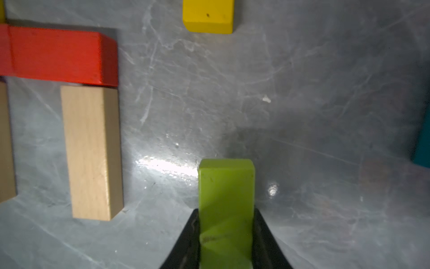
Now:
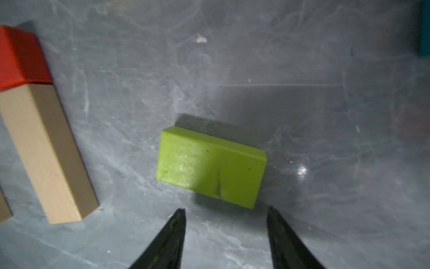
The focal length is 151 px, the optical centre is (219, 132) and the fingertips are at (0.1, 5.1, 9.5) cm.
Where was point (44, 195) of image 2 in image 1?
[78, 188]
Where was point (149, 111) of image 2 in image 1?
[203, 140]
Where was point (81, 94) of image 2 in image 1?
[143, 106]
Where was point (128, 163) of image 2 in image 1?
[167, 176]
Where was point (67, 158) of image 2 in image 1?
[113, 159]
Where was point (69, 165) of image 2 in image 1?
[113, 166]
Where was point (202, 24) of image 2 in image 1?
[270, 88]
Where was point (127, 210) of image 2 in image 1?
[151, 217]
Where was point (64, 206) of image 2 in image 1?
[96, 204]
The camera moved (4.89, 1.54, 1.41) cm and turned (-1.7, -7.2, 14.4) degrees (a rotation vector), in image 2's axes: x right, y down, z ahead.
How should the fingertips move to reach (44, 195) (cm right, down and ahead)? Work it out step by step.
In image 1: (78, 188)
Lens distortion: small
Corrected for the turn = (78, 188) rotated by (1.7, 7.2, -14.4) degrees = (126, 206)
Shift in x = 126 - 44 = 82 px
Pixels from centre = 126 - 219 = -93 px
Depth = (focal length * move right - pixels from centre * move ahead) / shift = (151 * 4.89 - (-93) * 1.41) / 82 = (738.39 - (-131.13)) / 82 = 869.52 / 82 = 10.6 cm
Right of the camera ~ -12.4 cm
Down from the camera ~ 4.1 cm
From the fingertips = (right, down, depth) - fingertips = (-12.4, 4.1, 10.6) - (0.1, 5.1, 9.5) = (-12.5, -1.0, 1.1) cm
Would closing now pinch that exact spot? no
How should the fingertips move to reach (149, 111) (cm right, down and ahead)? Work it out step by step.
In image 1: (203, 140)
Lens distortion: small
Corrected for the turn = (203, 140) rotated by (1.7, 7.2, -14.4) degrees = (224, 137)
Shift in x = 224 - 149 = 75 px
Pixels from centre = 224 - 219 = 5 px
Depth = (focal length * move right - pixels from centre * move ahead) / shift = (151 * 4.89 - 5 * 1.41) / 75 = (738.39 - 7.05) / 75 = 731.34 / 75 = 9.8 cm
Right of the camera ~ -4.5 cm
Down from the camera ~ -1.2 cm
From the fingertips = (right, down, depth) - fingertips = (-4.5, -1.2, 9.8) - (0.1, 5.1, 9.5) = (-4.6, -6.3, 0.3) cm
Would closing now pinch that exact spot? no
